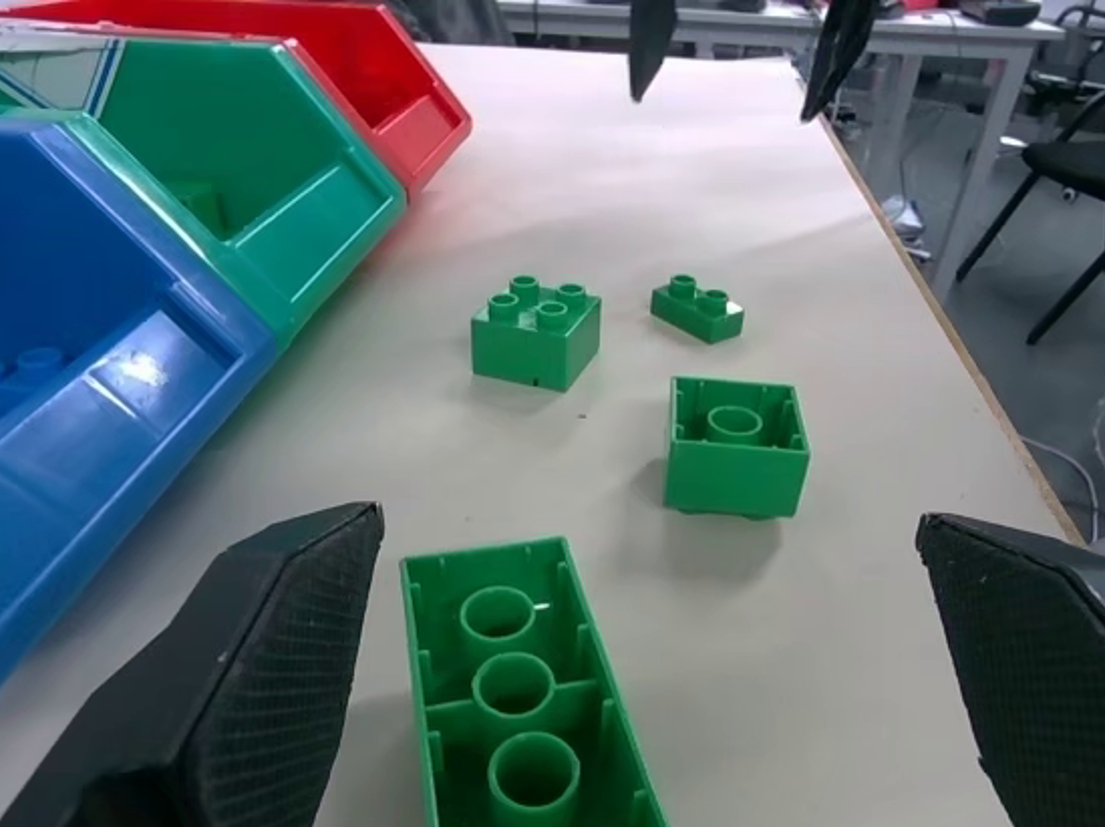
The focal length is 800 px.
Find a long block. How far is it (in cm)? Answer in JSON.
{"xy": [530, 733], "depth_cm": 11.0}
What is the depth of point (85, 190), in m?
0.16
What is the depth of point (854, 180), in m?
0.42
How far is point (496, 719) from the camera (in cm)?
11.3
